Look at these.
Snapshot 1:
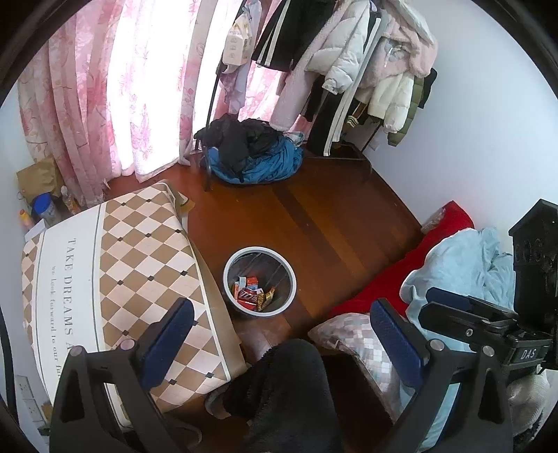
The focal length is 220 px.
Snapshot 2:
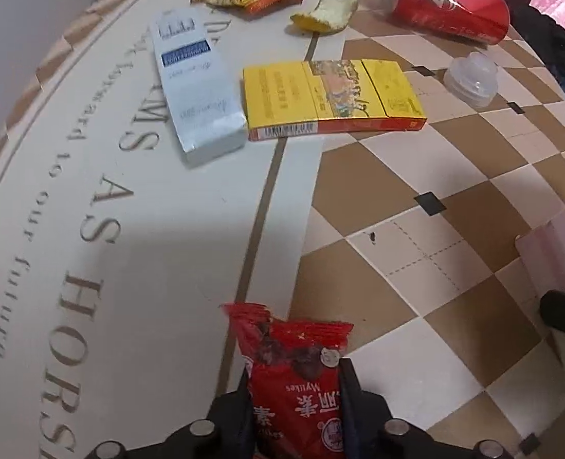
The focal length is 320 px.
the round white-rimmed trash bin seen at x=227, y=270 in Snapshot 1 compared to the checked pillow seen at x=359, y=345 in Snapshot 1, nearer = checked pillow
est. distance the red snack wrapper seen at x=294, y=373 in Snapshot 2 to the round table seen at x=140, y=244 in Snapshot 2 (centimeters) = 10.5
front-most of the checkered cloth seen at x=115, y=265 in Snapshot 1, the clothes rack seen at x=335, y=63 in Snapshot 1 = checkered cloth
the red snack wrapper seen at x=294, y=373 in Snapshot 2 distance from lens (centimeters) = 8.9
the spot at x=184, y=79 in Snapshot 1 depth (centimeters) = 74.9
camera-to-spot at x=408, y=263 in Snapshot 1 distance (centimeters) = 90.1
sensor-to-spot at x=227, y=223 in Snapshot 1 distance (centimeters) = 110.5
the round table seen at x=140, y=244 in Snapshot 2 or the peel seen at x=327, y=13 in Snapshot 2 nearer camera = round table
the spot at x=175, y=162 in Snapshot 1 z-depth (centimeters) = 117.4
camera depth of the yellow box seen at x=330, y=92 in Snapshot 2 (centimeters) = 17.0
